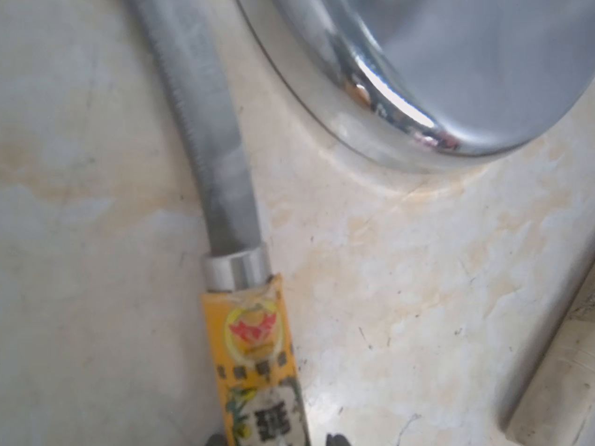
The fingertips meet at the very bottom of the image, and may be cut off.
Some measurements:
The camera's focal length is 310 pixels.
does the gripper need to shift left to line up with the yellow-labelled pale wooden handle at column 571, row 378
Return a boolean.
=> False
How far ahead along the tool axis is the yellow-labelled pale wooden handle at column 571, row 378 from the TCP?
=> Approximately 39 mm
